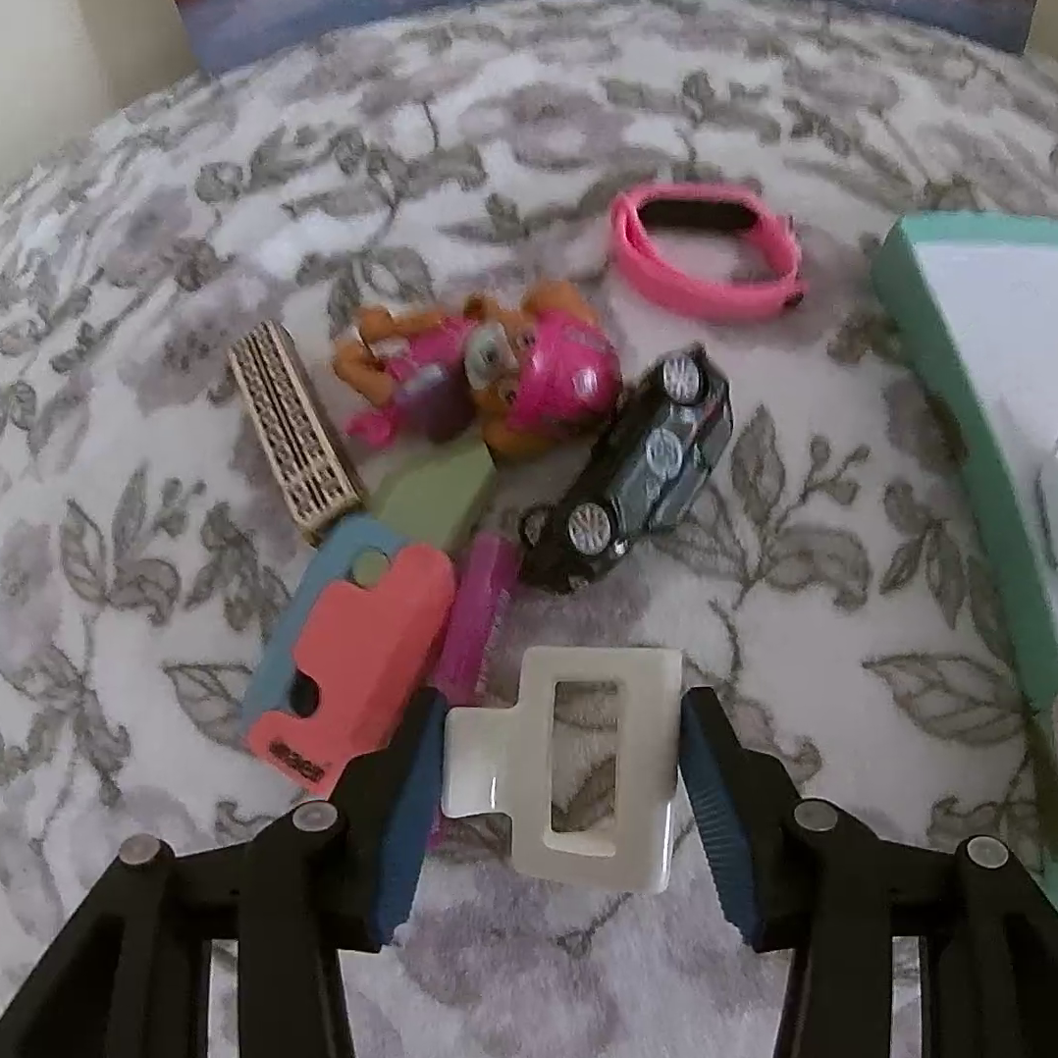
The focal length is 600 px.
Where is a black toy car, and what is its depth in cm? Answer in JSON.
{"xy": [671, 425], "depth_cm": 13.8}
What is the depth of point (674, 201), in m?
0.17
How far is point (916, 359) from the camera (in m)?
0.16
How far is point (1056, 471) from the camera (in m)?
0.14
